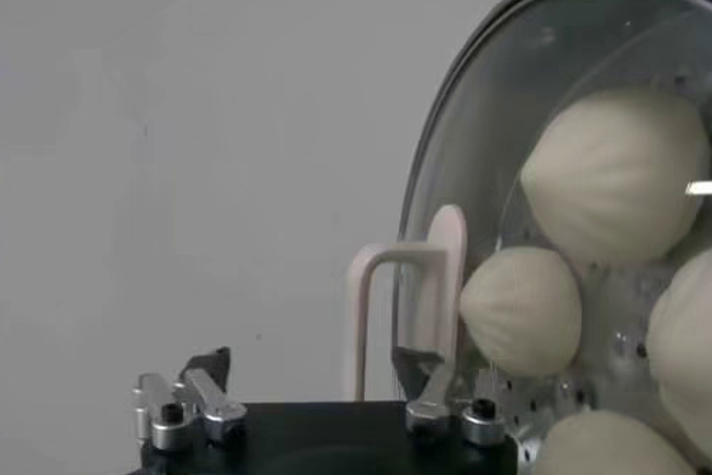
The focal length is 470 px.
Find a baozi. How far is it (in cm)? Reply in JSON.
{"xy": [619, 155], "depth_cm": 18.3}
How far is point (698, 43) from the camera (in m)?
0.182
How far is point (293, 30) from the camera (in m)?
0.513
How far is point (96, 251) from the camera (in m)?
0.534
